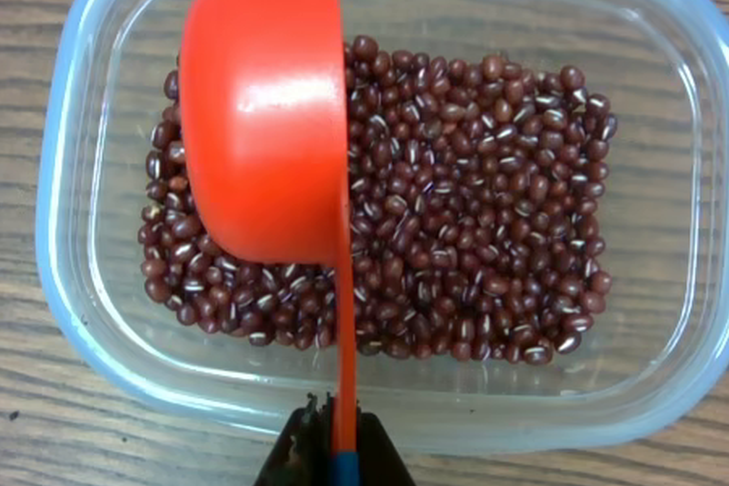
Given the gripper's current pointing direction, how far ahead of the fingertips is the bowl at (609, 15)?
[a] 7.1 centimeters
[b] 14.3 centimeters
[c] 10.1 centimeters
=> b
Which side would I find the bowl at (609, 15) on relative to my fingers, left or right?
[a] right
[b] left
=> a
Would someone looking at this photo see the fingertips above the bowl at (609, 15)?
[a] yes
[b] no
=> b
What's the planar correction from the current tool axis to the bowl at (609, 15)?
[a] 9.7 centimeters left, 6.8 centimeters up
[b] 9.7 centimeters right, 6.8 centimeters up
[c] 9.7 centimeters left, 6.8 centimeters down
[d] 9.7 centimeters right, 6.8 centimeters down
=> b
